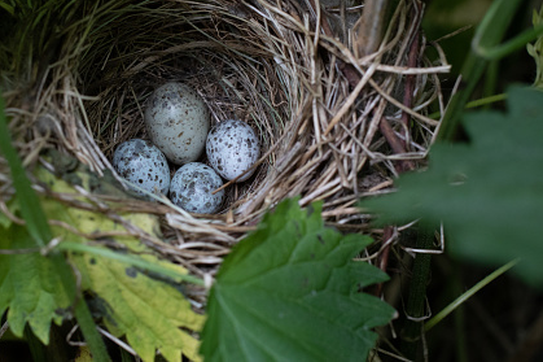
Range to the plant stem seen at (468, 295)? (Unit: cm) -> 21 centimeters
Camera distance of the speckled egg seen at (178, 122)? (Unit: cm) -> 26 centimeters
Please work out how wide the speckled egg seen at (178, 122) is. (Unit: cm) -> 2 centimeters
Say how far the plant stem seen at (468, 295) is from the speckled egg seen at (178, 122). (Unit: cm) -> 10 centimeters
